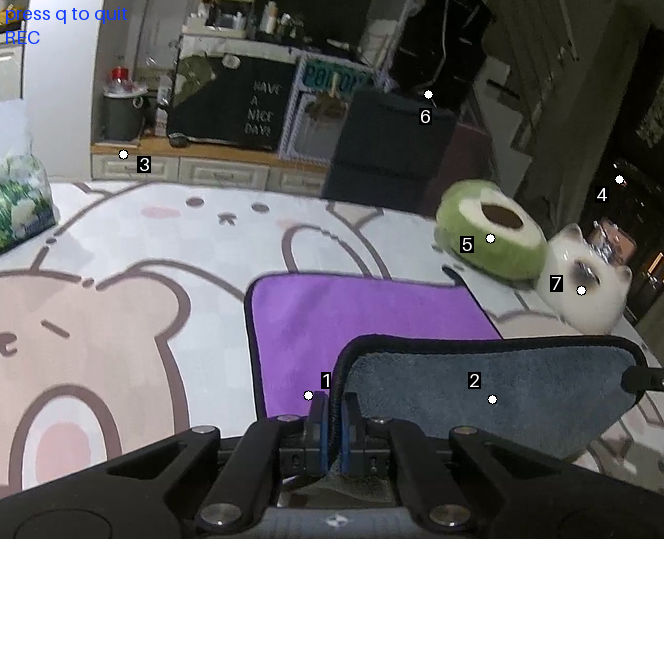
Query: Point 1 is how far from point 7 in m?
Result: 0.434
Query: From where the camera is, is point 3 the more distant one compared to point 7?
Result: yep
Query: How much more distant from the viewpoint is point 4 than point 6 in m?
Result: 0.461
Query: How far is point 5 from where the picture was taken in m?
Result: 0.495
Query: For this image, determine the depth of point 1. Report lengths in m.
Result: 0.286
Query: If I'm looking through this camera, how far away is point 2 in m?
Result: 0.188
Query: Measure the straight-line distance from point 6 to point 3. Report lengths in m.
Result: 1.614
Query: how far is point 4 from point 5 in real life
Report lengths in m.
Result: 2.785
